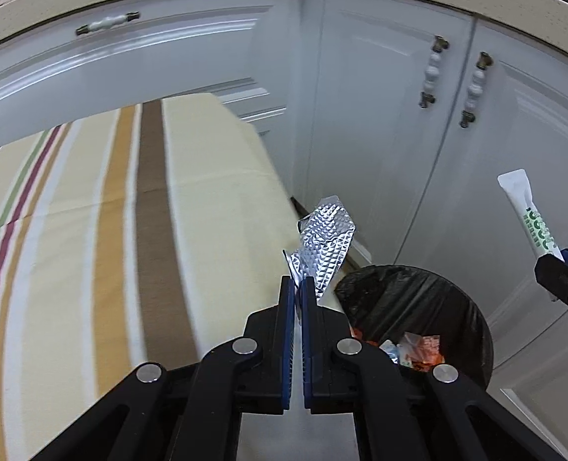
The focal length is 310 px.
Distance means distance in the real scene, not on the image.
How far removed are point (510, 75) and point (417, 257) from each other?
40.8 cm

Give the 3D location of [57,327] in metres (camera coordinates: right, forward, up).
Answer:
(-0.139, 0.144, -0.061)

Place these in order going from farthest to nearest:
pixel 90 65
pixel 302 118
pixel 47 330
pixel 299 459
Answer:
pixel 302 118 → pixel 90 65 → pixel 47 330 → pixel 299 459

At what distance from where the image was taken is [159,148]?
0.281 meters

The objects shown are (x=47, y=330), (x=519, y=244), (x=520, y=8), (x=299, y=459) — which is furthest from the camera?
(x=519, y=244)

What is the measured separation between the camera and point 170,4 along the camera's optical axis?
1.364 feet

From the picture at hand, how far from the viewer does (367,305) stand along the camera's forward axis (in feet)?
1.568

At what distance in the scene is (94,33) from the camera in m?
0.374

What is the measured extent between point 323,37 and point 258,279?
23.40 inches

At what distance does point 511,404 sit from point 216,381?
2.447ft

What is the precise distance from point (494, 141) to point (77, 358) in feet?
1.698

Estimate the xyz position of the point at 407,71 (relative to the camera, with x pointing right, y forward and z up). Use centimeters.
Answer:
(20.4, 43.1, 26.2)

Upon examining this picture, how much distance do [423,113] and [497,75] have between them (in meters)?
0.155

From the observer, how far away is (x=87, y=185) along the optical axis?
0.239 m

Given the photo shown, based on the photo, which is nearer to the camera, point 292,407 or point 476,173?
point 292,407

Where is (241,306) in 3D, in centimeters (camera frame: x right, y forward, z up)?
(-2.4, 16.6, -4.2)

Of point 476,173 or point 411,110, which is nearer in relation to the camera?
point 476,173

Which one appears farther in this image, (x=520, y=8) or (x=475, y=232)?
(x=475, y=232)

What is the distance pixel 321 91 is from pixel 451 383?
69.3 cm

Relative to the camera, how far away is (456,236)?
48.8cm

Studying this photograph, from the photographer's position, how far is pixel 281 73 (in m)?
0.658

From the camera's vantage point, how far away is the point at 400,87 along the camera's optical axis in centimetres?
46.1

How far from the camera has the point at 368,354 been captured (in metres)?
0.077
